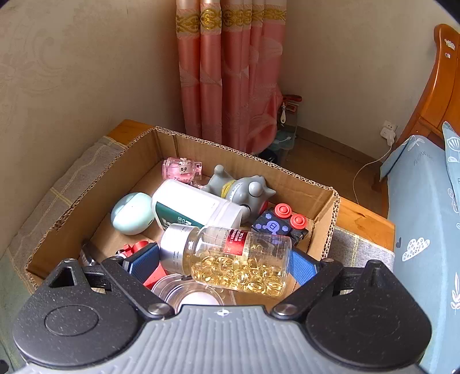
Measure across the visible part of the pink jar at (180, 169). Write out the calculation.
Actual span ≈ 5.1 cm
Opposite edges: (162, 166), (201, 173)
Apparent span = √((201 - 162)² + (173 - 166)²) = 40 px
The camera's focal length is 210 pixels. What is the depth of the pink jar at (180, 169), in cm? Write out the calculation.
Depth = focal length · actual span / apparent span = 210 · 5.1 / 40 = 26.8 cm
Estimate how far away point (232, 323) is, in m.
0.052
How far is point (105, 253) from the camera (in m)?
0.222
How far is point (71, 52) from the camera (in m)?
0.230
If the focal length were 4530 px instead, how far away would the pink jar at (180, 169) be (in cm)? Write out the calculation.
Depth = focal length · actual span / apparent span = 4530 · 5.1 / 40 = 577.6 cm
